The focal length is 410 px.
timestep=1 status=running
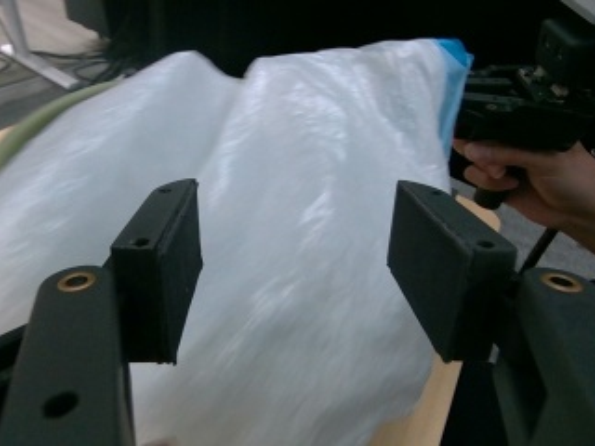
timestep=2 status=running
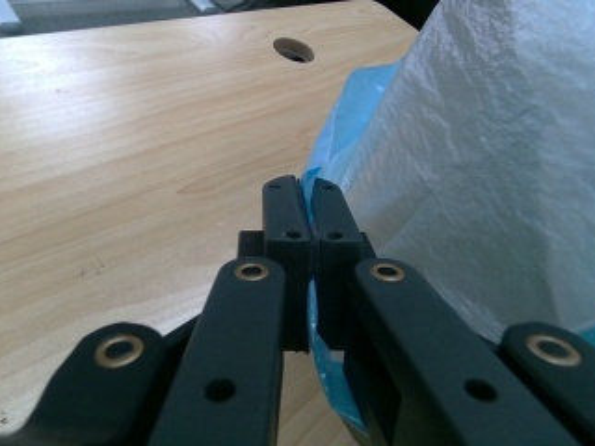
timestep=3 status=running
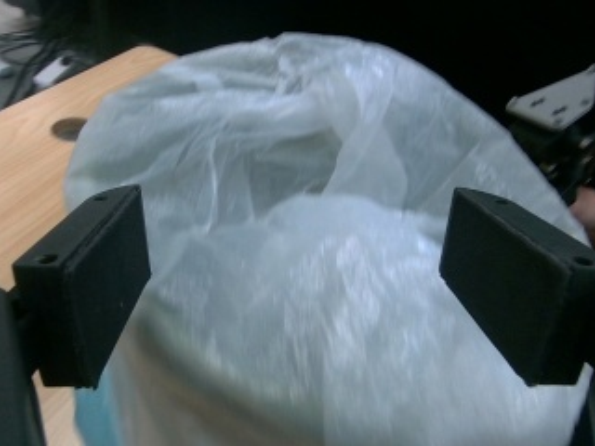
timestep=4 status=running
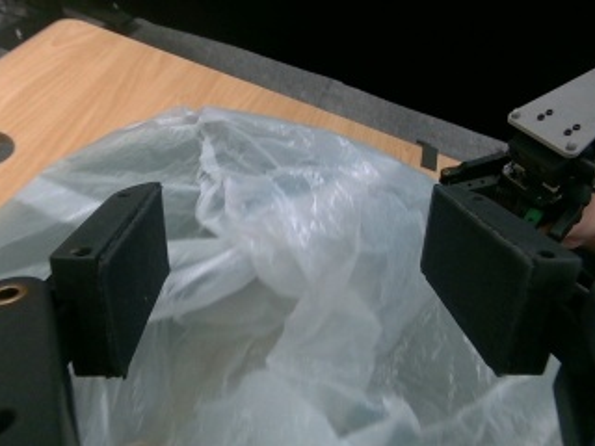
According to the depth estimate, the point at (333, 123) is 20.2 inches from the camera.
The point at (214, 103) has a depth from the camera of 19.2 inches.
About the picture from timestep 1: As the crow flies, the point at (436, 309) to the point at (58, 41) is 96.1 inches.
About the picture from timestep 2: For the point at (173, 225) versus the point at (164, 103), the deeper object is the point at (164, 103).
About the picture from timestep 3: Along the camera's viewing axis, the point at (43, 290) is 2.6 inches out.
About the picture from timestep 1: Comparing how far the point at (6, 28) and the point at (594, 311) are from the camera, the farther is the point at (6, 28).
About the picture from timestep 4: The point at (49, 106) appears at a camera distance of 16.6 inches.
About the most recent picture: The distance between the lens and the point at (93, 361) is 2.9 inches.
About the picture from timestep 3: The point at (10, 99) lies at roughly 56.4 inches from the camera.
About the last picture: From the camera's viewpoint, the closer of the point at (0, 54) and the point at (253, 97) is the point at (253, 97).
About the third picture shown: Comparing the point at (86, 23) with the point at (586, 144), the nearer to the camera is the point at (586, 144).
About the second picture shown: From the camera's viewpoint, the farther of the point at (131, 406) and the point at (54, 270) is the point at (54, 270).
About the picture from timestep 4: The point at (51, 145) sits 15.4 inches from the camera.
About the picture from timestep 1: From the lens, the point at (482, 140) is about 11.4 inches away.
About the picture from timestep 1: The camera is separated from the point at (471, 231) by 3.4 inches.
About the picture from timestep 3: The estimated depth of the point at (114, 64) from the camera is 22.7 inches.
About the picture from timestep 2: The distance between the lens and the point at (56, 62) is 12.7 inches.
